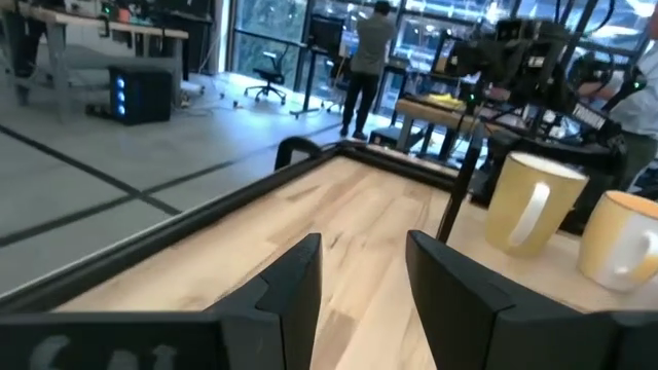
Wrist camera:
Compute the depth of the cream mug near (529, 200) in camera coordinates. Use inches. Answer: 15.5
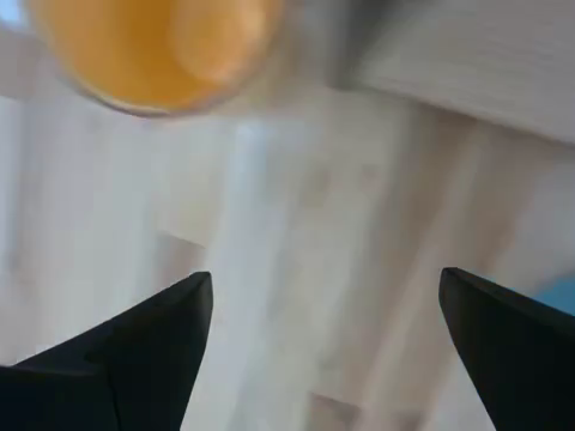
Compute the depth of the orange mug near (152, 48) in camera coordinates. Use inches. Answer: 5.4
